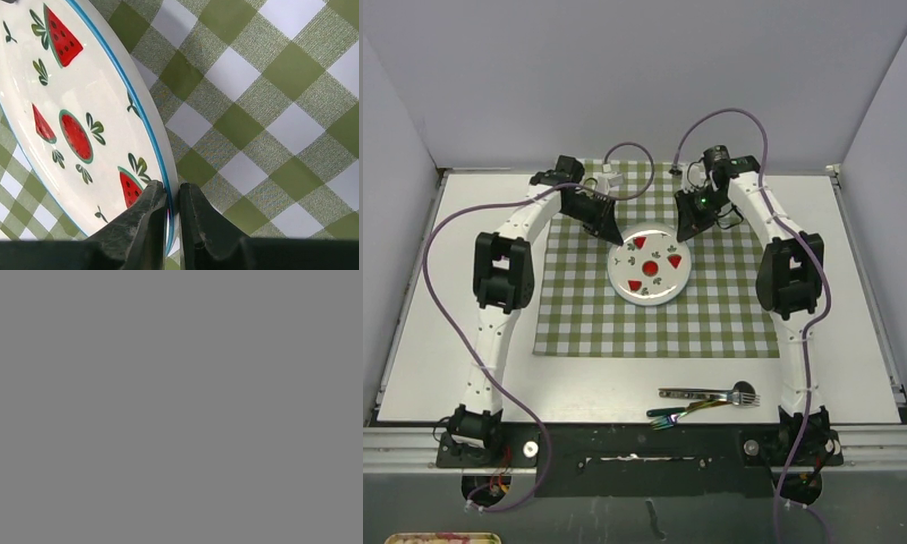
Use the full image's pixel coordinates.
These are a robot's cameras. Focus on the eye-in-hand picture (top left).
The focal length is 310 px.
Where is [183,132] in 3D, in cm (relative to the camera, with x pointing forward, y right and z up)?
(21.6, 0.3, 0.2)

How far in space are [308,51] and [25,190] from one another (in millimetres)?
286

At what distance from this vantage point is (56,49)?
17.6cm

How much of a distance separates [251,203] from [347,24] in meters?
0.124

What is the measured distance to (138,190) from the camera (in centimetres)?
18.4

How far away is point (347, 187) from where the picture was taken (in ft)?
0.604

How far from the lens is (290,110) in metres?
0.183

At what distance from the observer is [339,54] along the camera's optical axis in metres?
0.164

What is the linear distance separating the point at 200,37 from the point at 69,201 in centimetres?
17.5

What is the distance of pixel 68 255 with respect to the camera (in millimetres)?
31

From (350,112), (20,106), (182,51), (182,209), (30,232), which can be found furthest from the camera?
(30,232)

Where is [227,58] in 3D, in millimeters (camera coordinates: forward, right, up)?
(186, 29, 46)

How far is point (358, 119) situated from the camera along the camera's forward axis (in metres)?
0.170

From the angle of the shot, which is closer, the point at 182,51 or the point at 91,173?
the point at 182,51

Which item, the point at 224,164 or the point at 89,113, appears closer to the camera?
the point at 89,113

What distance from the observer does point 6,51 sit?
0.221m

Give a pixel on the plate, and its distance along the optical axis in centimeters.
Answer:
(72, 118), 20.4 centimeters

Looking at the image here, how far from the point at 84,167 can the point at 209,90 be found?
10.9 cm
